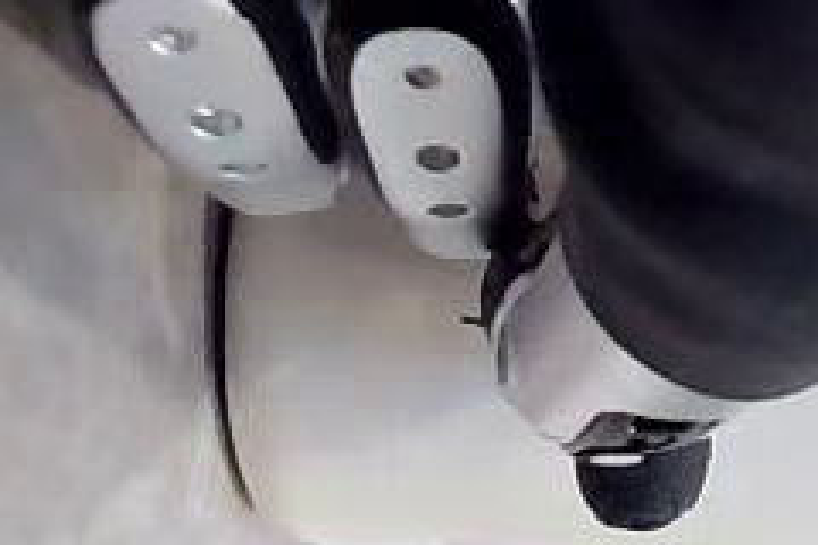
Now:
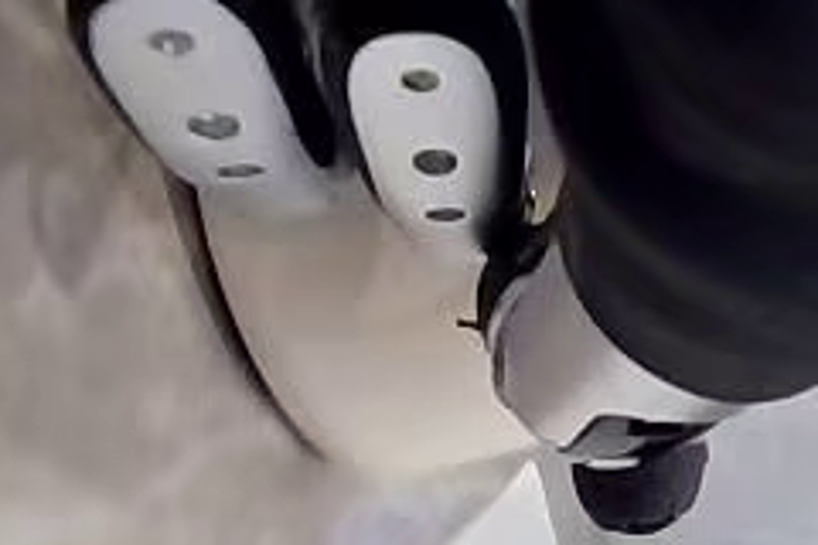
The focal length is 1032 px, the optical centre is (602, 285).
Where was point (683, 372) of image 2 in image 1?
on the gripper
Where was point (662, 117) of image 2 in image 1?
on the gripper
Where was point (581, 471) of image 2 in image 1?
on the gripper
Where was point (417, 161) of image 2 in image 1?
on the gripper
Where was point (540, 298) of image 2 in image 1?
on the gripper
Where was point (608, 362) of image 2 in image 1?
on the gripper
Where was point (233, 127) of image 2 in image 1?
on the gripper
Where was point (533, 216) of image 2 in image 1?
on the gripper
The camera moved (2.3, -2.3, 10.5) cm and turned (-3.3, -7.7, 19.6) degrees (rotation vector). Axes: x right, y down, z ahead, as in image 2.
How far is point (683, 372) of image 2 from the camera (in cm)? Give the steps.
In image 1: it moves with the camera, so can't triangulate
Depth by eye ≈ 9.2 cm
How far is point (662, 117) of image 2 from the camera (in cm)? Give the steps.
In image 1: it moves with the camera, so can't triangulate
Depth by eye ≈ 6.4 cm
